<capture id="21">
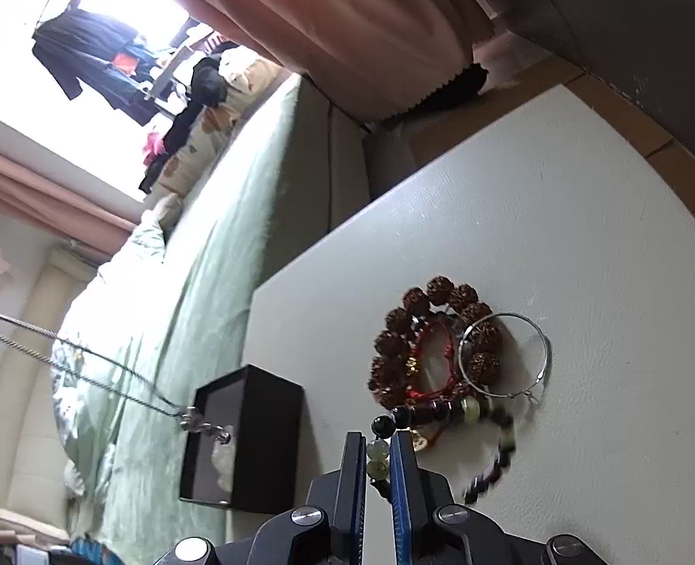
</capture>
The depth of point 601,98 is thirty inches.
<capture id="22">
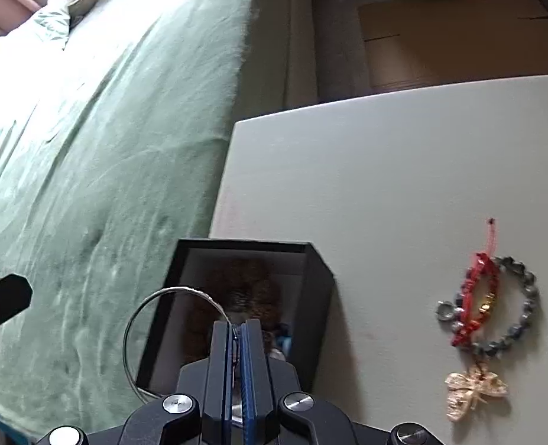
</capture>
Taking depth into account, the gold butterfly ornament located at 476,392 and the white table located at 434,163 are seven inches apart.
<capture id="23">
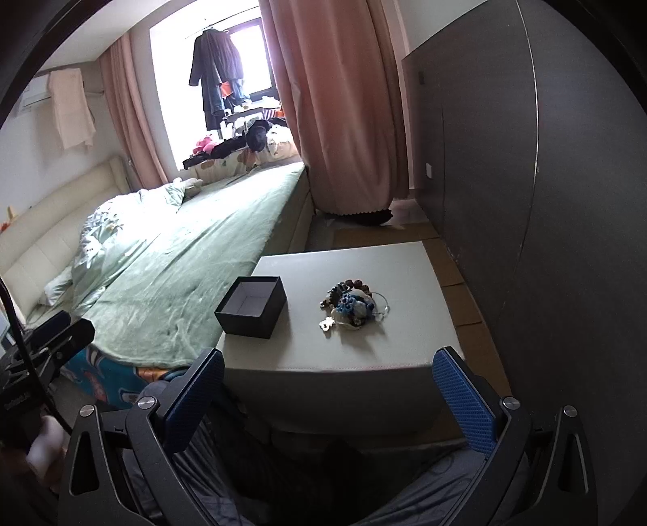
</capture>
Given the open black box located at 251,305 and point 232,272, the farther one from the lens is point 232,272.
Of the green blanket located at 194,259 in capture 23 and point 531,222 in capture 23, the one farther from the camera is the green blanket located at 194,259 in capture 23.
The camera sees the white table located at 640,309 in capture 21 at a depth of six inches.
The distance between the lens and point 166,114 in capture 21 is eighty-four inches.
